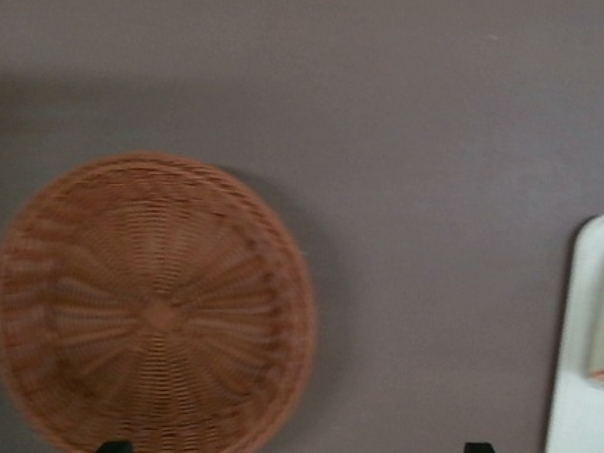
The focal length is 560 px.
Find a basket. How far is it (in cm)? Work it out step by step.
Pixel: (150, 304)
Edge pixels: (33, 199), (270, 436)
Span in pixels = √((270 − 33)² + (436 − 199)²) = 335 px
True span ≈ 28.7 cm
Depth = focal length × true span ÷ span in pixels = 560 × 28.7 ÷ 335 = 48.0 cm
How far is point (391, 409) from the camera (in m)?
0.542
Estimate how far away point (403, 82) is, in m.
0.509
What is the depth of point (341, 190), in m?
0.520
